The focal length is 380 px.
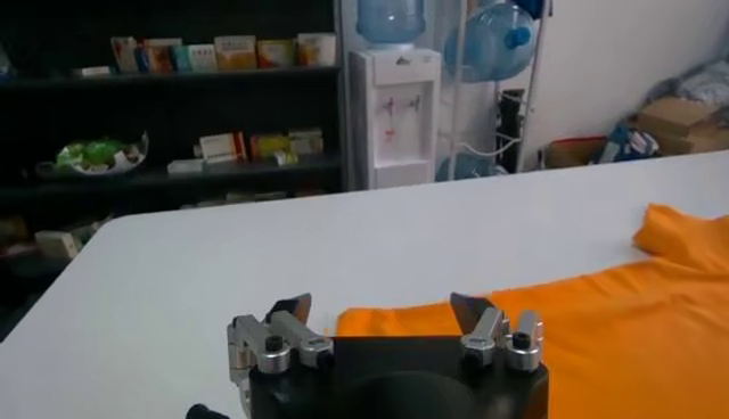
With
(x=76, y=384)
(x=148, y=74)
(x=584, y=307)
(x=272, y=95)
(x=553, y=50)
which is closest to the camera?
(x=76, y=384)

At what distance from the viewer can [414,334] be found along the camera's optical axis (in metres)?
0.305

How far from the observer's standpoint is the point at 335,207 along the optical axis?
0.501m

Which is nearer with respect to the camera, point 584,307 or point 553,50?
point 584,307

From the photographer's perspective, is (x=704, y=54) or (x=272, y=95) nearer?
(x=272, y=95)

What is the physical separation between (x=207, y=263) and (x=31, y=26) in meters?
1.654

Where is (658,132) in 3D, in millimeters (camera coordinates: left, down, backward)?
(-1517, -419, -1931)

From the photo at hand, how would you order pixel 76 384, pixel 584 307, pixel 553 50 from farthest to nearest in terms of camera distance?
pixel 553 50 > pixel 584 307 > pixel 76 384

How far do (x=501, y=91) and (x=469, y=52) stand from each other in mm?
464

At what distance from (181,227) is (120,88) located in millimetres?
1409

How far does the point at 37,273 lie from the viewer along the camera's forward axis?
151.7cm

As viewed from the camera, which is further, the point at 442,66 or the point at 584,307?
the point at 442,66

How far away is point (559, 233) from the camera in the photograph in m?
0.431

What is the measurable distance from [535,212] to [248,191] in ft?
4.989

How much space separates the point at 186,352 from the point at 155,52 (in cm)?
153.0

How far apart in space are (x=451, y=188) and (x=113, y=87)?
1586 millimetres

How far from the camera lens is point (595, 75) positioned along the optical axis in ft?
6.489

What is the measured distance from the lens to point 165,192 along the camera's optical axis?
174.0cm

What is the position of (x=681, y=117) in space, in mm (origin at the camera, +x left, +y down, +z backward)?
(-1573, -476, -1856)

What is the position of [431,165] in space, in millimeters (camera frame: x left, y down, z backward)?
(-271, -203, -1607)

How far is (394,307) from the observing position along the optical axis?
33.3cm

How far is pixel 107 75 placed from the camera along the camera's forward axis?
4.502 ft

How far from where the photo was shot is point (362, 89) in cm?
140.3
